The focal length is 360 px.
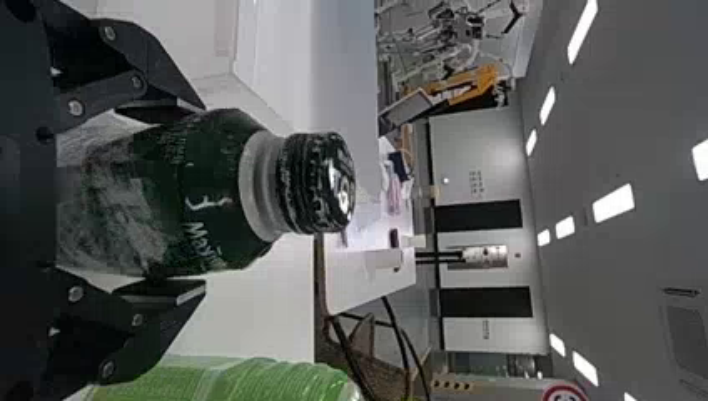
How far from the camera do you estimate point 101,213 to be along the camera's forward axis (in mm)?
115

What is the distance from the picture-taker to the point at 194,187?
0.340 ft

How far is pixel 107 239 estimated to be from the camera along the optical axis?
0.118m

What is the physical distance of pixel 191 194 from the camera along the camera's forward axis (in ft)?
0.340

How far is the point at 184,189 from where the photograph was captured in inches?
4.08

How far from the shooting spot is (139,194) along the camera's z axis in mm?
108

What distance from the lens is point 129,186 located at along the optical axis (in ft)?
0.359
